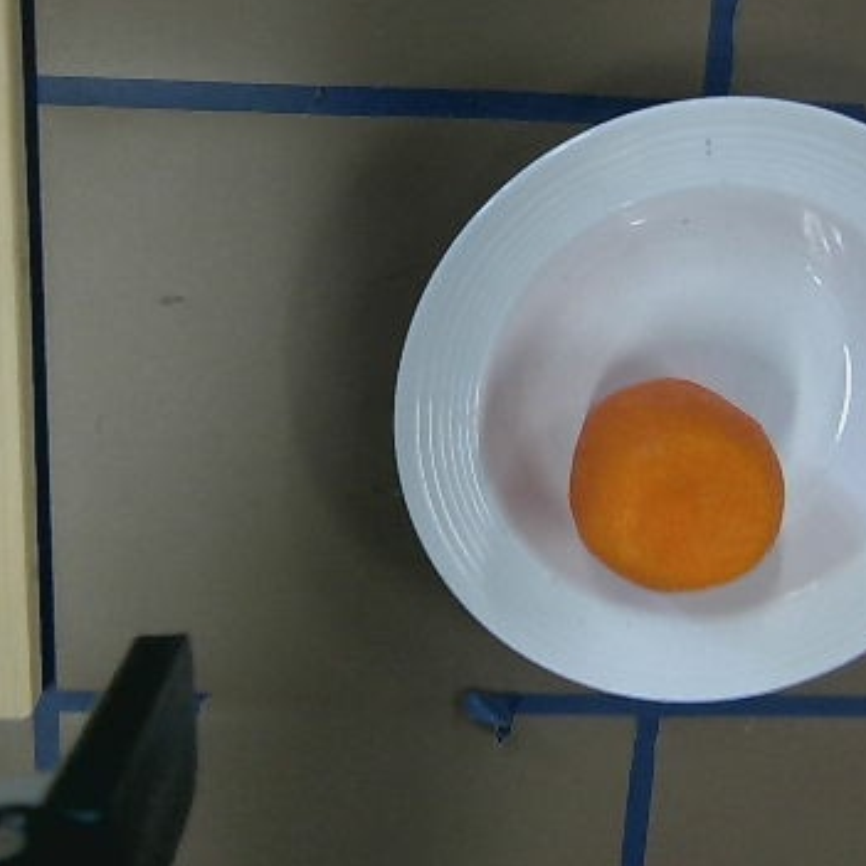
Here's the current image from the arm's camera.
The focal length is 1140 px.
(1) Which object has the smaller footprint in reality, the orange located at (674, 482) or the plate located at (758, 247)?
A. the orange
B. the plate
Solution: A
(2) If we moved the orange located at (674, 482) instead of the camera, which way sideways would it need to go to be horizontally centred in the photo?
A. right
B. left
Solution: B
(3) Left or right: in which direction does the plate located at (758, 247) need to move to be horizontally centred, with the camera kept still?
A. right
B. left
Solution: B
(4) Quick one: in the image, is the plate located at (758, 247) down or up from the orange located at (674, 482)?
A. up
B. down
Solution: A
